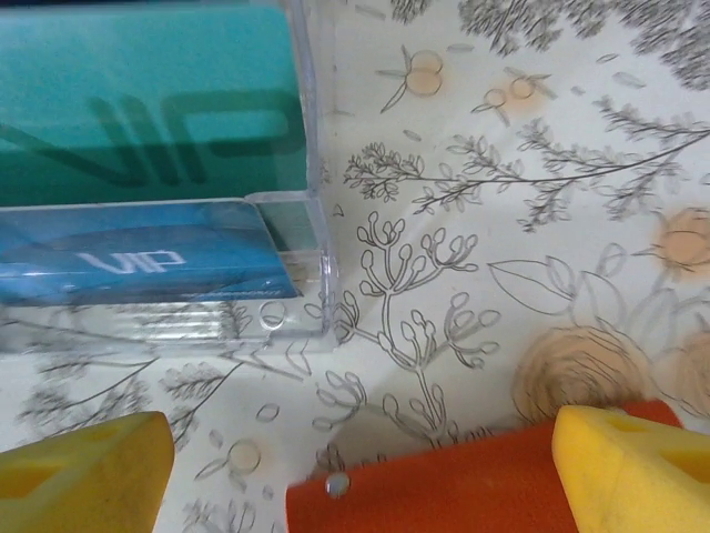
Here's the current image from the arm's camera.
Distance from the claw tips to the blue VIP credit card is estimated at 0.052 metres.
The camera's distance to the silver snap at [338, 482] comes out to 0.110 metres.
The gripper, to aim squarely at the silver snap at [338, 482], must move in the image down.
